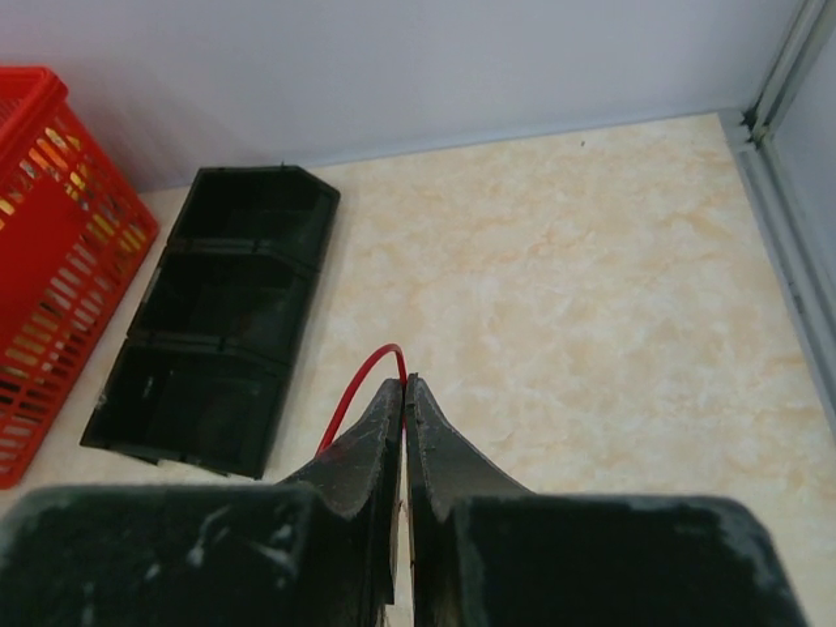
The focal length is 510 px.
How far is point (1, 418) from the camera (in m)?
0.549
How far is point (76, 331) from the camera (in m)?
0.620
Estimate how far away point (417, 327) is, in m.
0.580
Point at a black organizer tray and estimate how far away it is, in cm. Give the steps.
Pixel: (199, 382)
Edges: (147, 293), (300, 338)
Apparent span = sqrt((300 - 147)**2 + (338 - 293)**2) = 159 px
Real span ~ 18.5 cm
Distance = focal length * real span / apparent span = 510 * 18.5 / 159 = 59.3 cm
